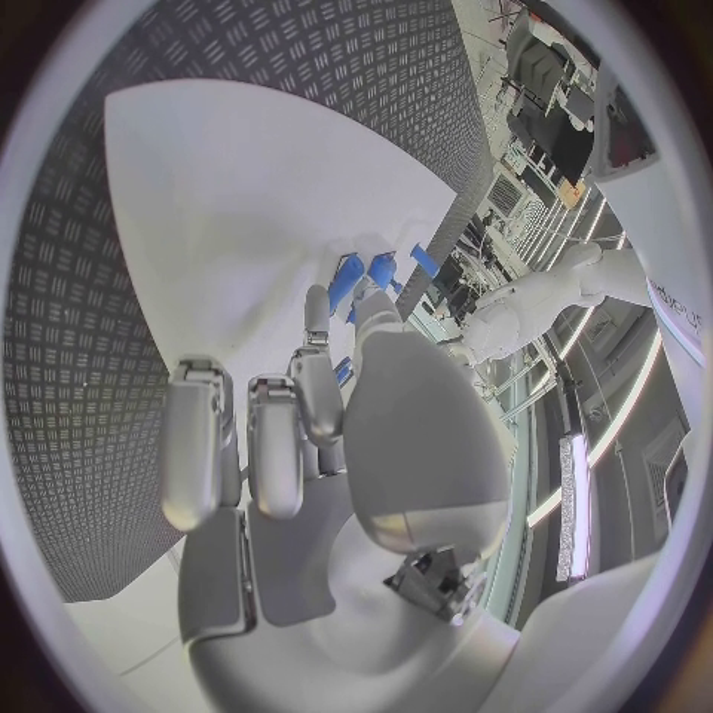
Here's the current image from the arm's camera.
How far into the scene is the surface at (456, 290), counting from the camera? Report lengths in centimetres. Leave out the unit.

162.6

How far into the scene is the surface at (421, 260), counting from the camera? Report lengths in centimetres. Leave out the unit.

24.7

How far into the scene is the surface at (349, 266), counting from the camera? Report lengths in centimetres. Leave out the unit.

13.4

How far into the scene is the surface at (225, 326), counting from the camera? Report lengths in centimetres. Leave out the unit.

10.1

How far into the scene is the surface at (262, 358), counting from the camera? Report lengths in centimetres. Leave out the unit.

15.0

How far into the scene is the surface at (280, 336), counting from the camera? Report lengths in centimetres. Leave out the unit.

15.1

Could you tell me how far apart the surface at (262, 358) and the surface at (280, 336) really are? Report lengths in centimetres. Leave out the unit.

2.1

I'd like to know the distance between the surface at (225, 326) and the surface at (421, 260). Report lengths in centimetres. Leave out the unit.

23.9

